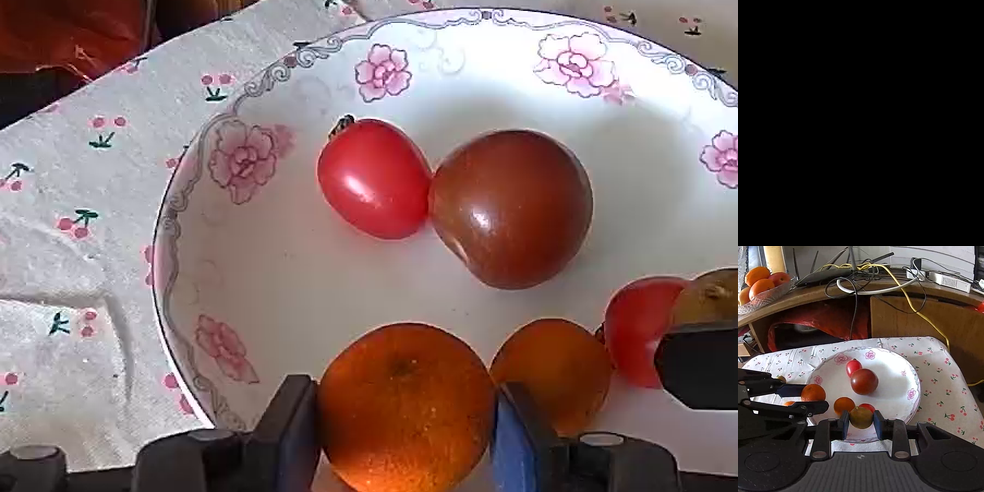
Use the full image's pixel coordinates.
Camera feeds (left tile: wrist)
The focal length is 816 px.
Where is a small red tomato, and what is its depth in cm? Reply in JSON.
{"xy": [371, 176], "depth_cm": 20.6}
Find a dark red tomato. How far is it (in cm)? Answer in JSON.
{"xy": [513, 208], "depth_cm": 19.0}
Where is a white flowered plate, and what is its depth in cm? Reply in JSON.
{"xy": [684, 105], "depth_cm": 23.4}
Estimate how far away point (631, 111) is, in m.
0.242
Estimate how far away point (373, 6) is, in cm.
29.1
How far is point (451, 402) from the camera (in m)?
0.137
